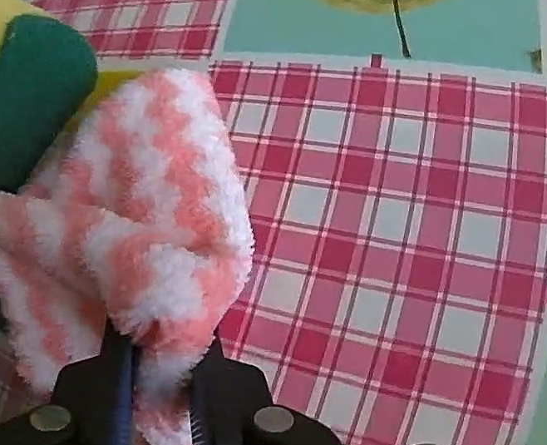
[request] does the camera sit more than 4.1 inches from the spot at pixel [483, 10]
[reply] Yes.
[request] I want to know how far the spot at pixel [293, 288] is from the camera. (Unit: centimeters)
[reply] 14.5 centimeters.
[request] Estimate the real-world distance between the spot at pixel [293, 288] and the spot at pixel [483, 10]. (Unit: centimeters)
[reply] 11.0 centimeters.
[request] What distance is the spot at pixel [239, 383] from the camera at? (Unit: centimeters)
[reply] 9.5 centimeters.
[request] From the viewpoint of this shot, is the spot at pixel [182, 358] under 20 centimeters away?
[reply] Yes.
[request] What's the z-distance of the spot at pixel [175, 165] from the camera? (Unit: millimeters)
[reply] 136 millimeters.
